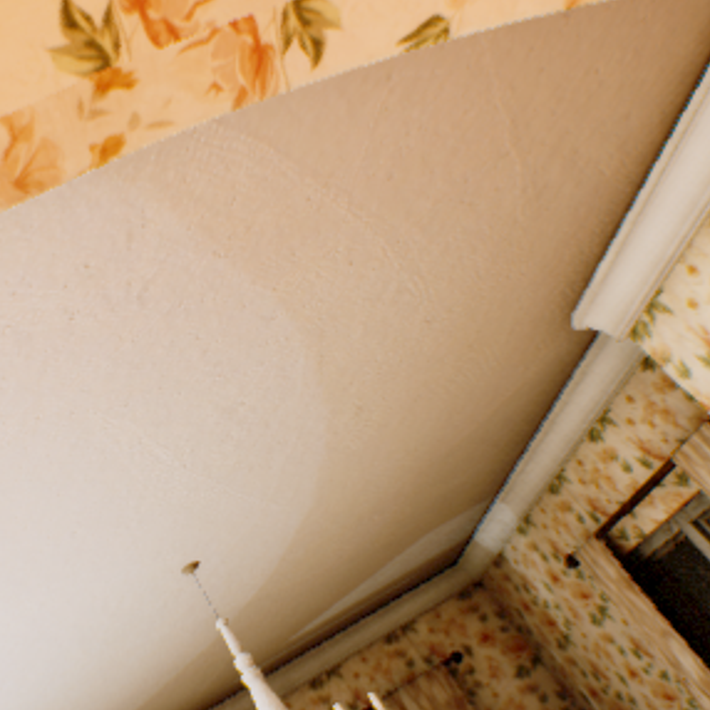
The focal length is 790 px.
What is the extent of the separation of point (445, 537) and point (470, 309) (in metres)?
3.63

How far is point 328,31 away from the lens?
3.61 feet

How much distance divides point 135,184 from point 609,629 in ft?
17.8

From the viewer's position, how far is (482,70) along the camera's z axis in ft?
7.26

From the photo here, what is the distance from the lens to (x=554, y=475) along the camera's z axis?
18.7 ft

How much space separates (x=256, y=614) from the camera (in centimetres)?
514

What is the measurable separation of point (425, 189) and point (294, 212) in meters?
0.49

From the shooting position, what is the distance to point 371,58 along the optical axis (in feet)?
3.85

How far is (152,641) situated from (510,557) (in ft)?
11.5

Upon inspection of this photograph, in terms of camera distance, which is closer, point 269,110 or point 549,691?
point 269,110

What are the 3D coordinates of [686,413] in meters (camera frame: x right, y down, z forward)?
(1.59, 0.32, 4.43)

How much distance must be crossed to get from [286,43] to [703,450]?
371 centimetres

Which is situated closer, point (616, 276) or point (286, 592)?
point (616, 276)

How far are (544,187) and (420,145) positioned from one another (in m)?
0.77

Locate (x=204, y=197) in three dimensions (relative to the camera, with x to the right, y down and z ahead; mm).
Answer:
(-367, -370, 1889)

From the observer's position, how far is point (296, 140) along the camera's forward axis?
1951 millimetres

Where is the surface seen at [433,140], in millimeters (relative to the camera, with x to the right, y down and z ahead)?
(183, -570, 2305)

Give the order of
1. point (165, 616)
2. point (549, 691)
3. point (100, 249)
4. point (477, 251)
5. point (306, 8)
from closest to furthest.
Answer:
point (306, 8) → point (100, 249) → point (477, 251) → point (165, 616) → point (549, 691)

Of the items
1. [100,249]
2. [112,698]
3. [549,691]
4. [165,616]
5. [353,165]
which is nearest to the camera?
[100,249]

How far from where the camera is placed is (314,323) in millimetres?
2664

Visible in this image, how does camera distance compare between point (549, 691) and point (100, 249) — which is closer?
point (100, 249)

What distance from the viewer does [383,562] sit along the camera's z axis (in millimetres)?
6018

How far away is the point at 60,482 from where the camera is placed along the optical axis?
7.99ft
